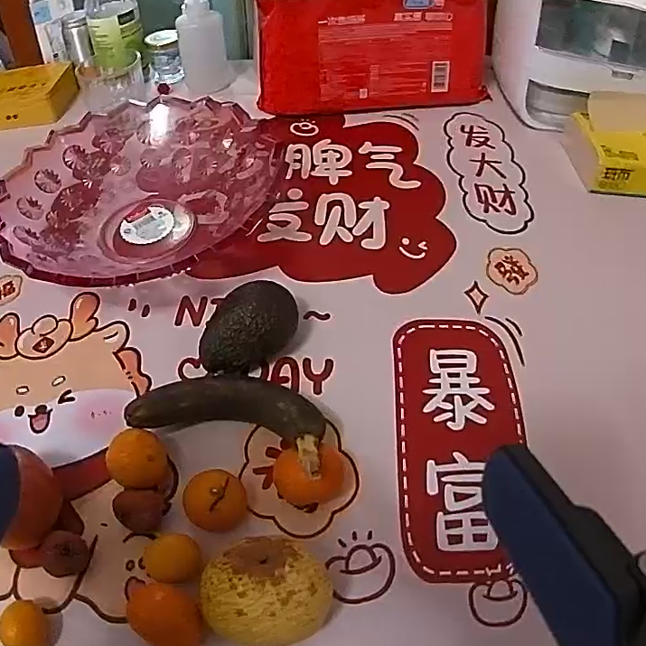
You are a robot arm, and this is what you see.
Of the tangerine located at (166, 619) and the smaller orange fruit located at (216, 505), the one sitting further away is the smaller orange fruit.
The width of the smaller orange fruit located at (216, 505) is 39 mm.
